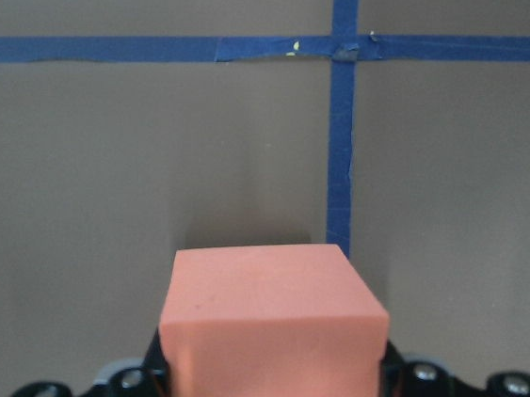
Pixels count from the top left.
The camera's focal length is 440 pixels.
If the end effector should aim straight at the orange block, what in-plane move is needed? 0.2 cm right and 2.2 cm up
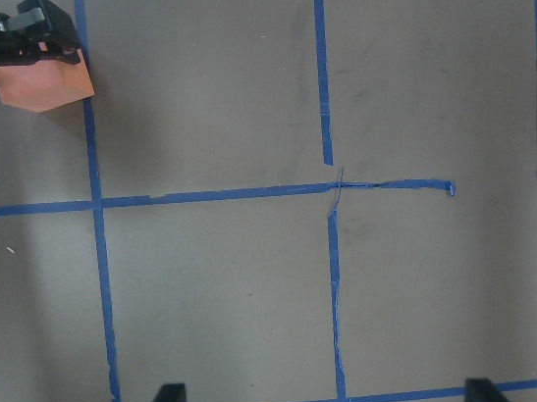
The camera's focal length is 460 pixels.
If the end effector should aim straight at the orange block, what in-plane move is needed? 22.8 cm left and 15.8 cm up
